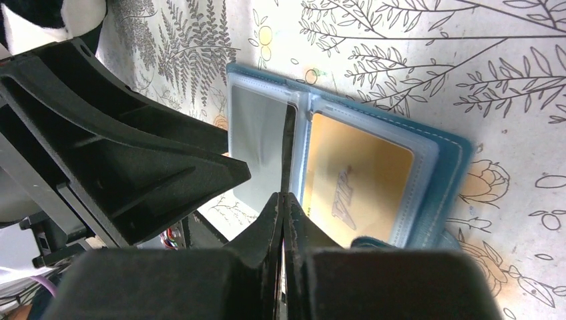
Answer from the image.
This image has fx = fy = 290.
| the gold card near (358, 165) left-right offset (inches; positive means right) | 1.4 |
